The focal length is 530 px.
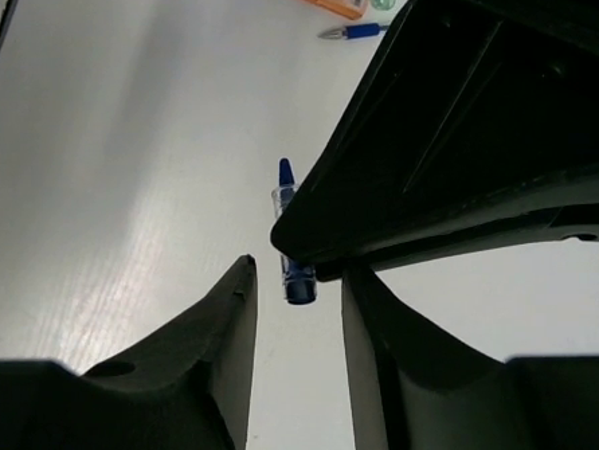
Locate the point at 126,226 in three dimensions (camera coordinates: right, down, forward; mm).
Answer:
(-115, 1, 356)

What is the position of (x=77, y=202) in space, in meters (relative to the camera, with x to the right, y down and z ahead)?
(-0.143, -0.015, 0.342)

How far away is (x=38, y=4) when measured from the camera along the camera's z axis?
321 millimetres

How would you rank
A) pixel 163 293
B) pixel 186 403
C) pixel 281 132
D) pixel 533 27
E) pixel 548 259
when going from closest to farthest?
pixel 186 403, pixel 533 27, pixel 163 293, pixel 281 132, pixel 548 259

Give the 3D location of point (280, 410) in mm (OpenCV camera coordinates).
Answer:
(-15, 143, 417)

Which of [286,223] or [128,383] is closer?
[128,383]

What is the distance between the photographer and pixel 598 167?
0.359ft

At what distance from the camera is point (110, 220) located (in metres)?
0.352

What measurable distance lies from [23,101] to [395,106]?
0.274m

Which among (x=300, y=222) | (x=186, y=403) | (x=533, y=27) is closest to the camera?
(x=186, y=403)

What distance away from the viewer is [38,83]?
1.068ft

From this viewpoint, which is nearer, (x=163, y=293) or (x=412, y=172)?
(x=412, y=172)

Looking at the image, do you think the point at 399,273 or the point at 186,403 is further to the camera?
the point at 399,273

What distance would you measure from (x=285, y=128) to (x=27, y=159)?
0.579 feet

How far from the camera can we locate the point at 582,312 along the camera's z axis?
0.561m

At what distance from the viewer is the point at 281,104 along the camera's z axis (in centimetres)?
39.6

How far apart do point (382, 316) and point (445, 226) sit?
0.039 m

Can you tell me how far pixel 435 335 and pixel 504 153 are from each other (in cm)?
5.5

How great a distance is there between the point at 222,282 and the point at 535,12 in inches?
3.73

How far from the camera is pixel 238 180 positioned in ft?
1.269

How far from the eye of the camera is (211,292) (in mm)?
117

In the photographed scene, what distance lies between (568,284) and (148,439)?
1.898ft

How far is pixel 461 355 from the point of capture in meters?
0.082
